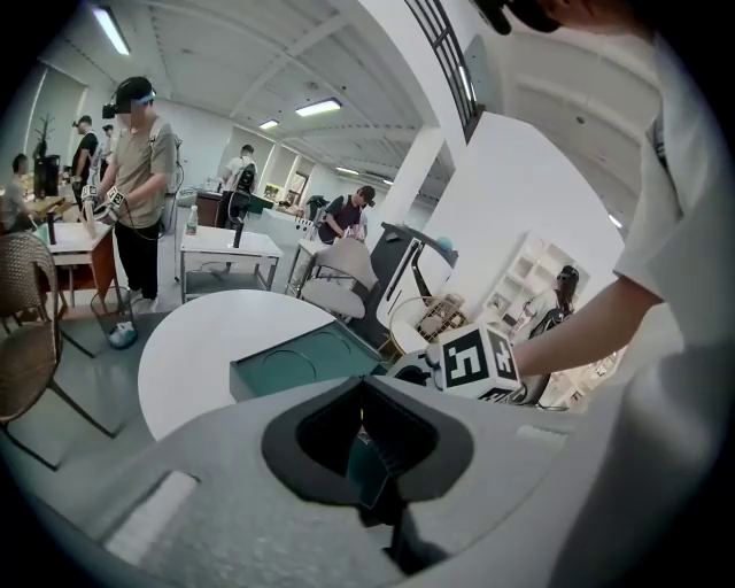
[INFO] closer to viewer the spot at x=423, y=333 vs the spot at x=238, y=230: the spot at x=238, y=230
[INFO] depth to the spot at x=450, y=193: 7.6 feet
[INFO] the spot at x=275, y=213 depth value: 12.5 feet
